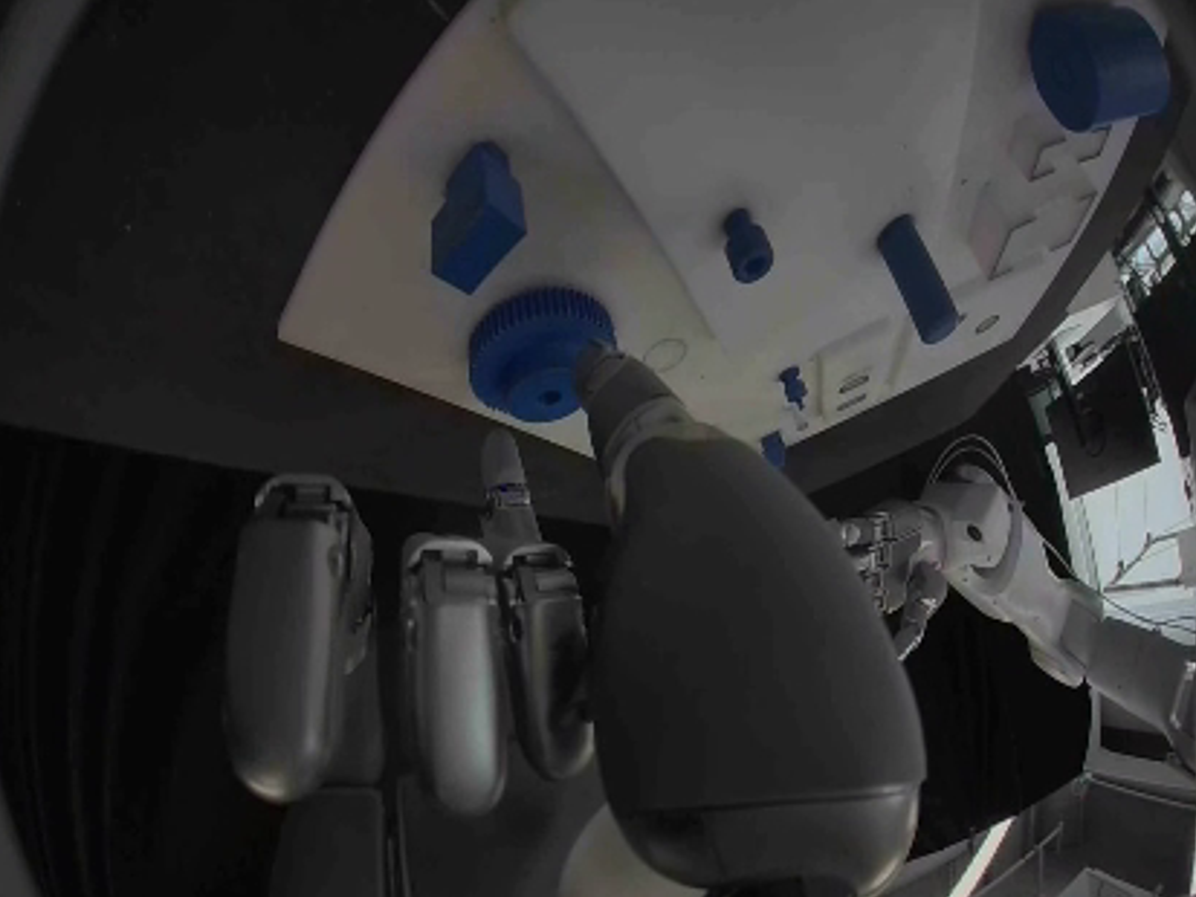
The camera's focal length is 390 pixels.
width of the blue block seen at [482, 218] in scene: 2.6 centimetres.
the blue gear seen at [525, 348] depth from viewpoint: 13.6 centimetres.
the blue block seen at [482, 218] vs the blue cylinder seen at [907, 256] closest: The blue block.
